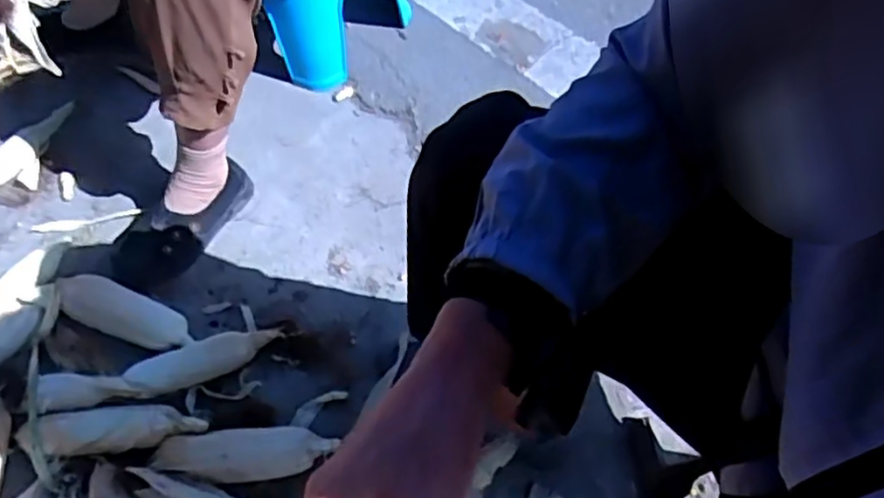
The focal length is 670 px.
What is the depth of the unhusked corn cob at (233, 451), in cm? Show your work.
Opposite edges: (151, 458), (334, 450)
Real size ≈ 22.8 cm
Size in the image = √((334 - 151)² + (458 - 450)²) = 183 px
Depth = focal length · real size / size in the image = 670 · 22.8 / 183 = 83.5 cm
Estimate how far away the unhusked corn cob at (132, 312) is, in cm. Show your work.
Opposite edges: (56, 282), (188, 343)
Real size ≈ 20.4 cm
Size in the image = √((188 - 56)² + (343 - 282)²) = 145 px
Depth = focal length · real size / size in the image = 670 · 20.4 / 145 = 94.3 cm
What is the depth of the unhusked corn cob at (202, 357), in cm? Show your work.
Opposite edges: (130, 385), (283, 334)
Real size ≈ 21.8 cm
Size in the image = √((283 - 130)² + (385 - 334)²) = 161 px
Depth = focal length · real size / size in the image = 670 · 21.8 / 161 = 90.7 cm
